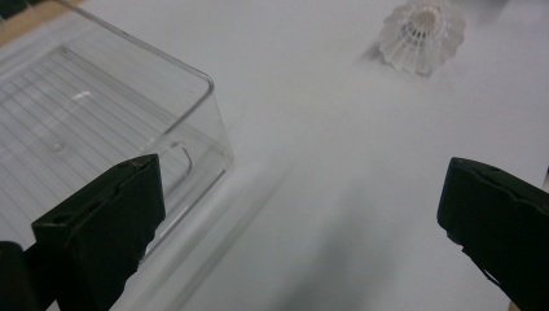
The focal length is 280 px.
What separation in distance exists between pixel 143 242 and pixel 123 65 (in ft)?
0.85

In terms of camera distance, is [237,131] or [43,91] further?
[43,91]

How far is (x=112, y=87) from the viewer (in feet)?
0.87

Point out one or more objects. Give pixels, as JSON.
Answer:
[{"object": "shuttlecock", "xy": [422, 35]}]

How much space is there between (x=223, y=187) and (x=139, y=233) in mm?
128

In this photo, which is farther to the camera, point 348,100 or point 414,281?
point 348,100

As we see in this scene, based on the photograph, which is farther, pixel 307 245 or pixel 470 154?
pixel 470 154

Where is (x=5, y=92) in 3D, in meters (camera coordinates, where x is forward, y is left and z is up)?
(0.268, 0.257, 0.061)

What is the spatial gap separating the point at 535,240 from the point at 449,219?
0.02 meters

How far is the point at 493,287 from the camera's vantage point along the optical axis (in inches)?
6.53

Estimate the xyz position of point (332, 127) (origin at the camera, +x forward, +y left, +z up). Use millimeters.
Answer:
(228, -47, 23)

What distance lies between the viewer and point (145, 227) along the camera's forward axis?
0.260 ft

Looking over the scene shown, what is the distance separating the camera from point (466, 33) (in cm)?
28.4

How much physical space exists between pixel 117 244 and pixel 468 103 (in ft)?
0.90

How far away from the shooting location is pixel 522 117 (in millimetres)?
228

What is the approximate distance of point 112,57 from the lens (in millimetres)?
287

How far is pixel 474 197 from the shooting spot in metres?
0.08

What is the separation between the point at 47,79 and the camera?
0.27 meters
